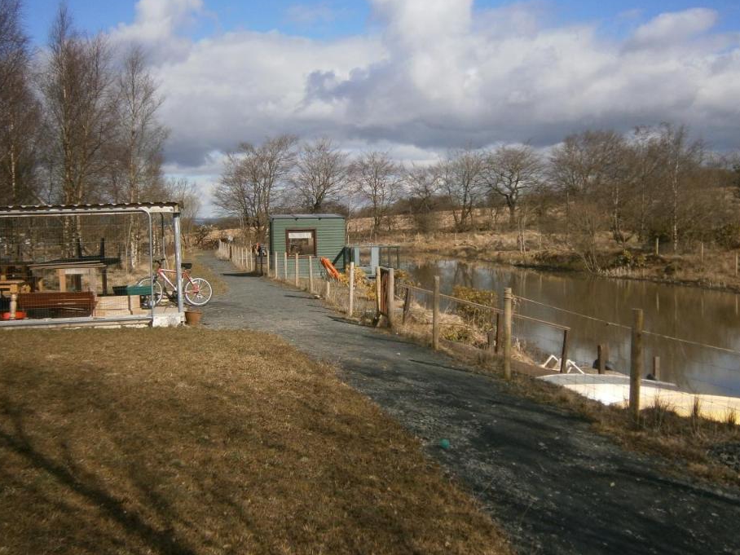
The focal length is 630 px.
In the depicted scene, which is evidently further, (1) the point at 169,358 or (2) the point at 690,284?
(2) the point at 690,284

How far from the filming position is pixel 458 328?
48.2ft

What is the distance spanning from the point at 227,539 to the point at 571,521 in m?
2.24

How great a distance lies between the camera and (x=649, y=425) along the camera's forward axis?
655 centimetres

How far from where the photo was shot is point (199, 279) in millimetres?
15783

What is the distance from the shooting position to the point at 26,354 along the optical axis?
26.8ft

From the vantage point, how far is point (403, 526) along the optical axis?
400 cm

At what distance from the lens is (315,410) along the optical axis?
638 centimetres

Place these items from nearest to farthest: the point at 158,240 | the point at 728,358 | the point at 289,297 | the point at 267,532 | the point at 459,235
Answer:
the point at 267,532, the point at 728,358, the point at 289,297, the point at 158,240, the point at 459,235

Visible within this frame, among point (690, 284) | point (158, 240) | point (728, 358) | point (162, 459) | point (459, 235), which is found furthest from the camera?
point (459, 235)

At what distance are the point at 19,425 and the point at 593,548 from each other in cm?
439

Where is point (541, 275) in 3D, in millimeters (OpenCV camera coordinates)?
(9353, -114, 34629)

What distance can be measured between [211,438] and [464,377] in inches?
174

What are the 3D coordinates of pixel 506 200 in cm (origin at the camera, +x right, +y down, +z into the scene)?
(1233, -696, 5694)

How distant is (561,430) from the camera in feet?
21.1

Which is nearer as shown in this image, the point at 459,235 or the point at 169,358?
the point at 169,358

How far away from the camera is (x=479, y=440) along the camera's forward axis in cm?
596

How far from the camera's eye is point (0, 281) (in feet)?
36.0

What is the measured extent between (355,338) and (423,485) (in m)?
6.97

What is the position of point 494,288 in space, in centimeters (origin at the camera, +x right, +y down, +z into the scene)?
(532, 47, 2716)

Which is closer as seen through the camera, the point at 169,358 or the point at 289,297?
the point at 169,358

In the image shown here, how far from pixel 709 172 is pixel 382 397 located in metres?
40.1

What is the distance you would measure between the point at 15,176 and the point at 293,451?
65.8 ft
